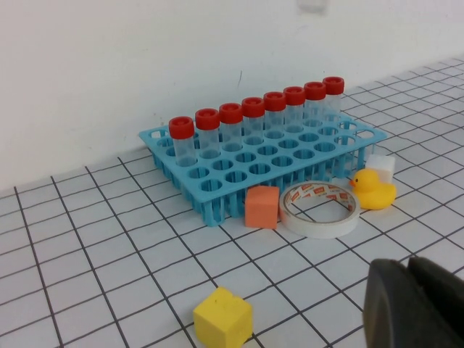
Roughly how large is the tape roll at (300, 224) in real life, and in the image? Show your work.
True size ≈ 9.1 cm
Endpoints: (279, 209), (359, 209)
Size in pixels = 359 - 279 = 80 px
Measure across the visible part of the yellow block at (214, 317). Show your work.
True size ≈ 4.7 cm
Endpoints: (193, 317), (251, 317)
Size in pixels = 251 - 193 = 58 px
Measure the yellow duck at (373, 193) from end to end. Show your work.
True size ≈ 5.3 cm
Endpoints: (353, 178), (389, 205)
Size in pixels = √((389 - 353)² + (205 - 178)²) = 45 px
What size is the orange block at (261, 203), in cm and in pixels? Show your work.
True size ≈ 4.8 cm
Endpoints: (260, 227), (262, 185)
Size in pixels = √((262 - 260)² + (227 - 185)²) = 42 px
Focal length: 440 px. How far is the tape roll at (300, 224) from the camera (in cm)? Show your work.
Distance = focal length × true size / size in pixels = 440 × 9.1 / 80 = 50.0 cm
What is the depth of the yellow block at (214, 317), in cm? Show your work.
Distance = focal length × true size / size in pixels = 440 × 4.7 / 58 = 35.7 cm
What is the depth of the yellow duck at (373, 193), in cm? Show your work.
Distance = focal length × true size / size in pixels = 440 × 5.3 / 45 = 51.8 cm
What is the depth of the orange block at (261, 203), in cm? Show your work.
Distance = focal length × true size / size in pixels = 440 × 4.8 / 42 = 50.3 cm
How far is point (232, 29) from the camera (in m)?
0.695
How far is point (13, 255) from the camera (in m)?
0.477
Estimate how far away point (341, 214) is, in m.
0.523
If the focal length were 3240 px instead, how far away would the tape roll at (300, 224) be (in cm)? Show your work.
Distance = focal length × true size / size in pixels = 3240 × 9.1 / 80 = 368.6 cm
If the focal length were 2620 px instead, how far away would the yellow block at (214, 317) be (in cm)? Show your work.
Distance = focal length × true size / size in pixels = 2620 × 4.7 / 58 = 212.3 cm
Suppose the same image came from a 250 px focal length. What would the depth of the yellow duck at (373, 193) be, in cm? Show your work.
Distance = focal length × true size / size in pixels = 250 × 5.3 / 45 = 29.4 cm
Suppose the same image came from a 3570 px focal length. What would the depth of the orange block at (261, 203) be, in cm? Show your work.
Distance = focal length × true size / size in pixels = 3570 × 4.8 / 42 = 408.0 cm
